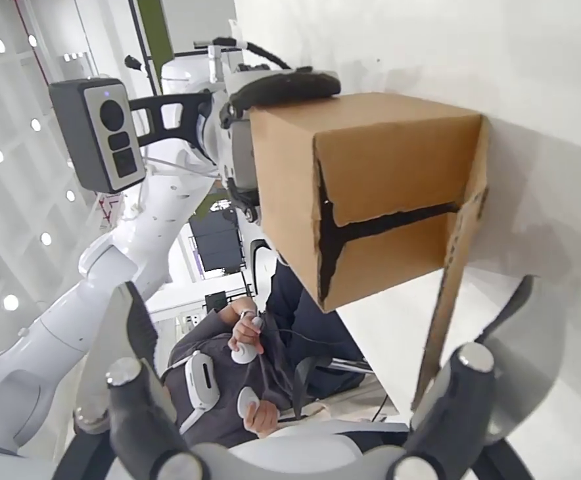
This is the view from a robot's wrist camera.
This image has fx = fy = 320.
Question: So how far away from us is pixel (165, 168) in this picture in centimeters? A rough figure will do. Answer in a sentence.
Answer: As far as I can tell, pixel (165, 168) is 36 centimeters from the camera.

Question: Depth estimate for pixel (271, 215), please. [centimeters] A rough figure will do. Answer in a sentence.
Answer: From the viewpoint of this photo, pixel (271, 215) is 18 centimeters away.

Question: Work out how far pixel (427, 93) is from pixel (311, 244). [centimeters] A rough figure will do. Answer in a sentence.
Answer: Going straight from pixel (427, 93) to pixel (311, 244) covers 10 centimeters.

